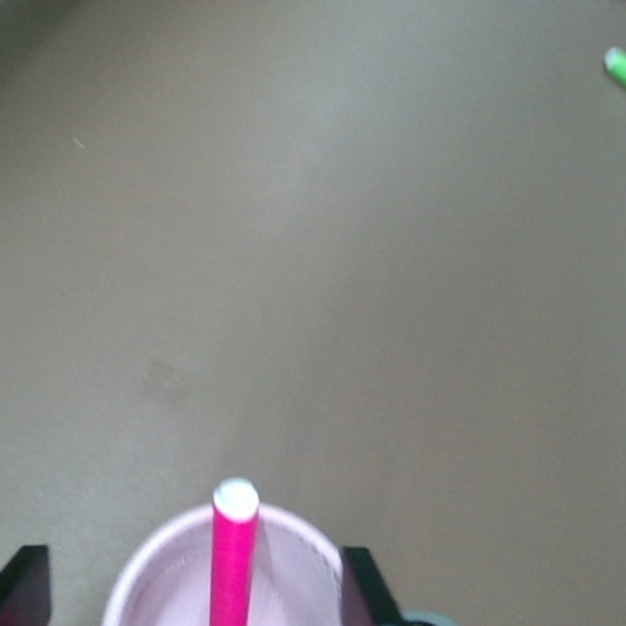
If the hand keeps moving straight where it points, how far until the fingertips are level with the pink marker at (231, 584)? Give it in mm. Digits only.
16
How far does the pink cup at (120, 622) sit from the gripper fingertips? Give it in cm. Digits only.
5.6
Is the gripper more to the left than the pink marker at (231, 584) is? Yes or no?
yes
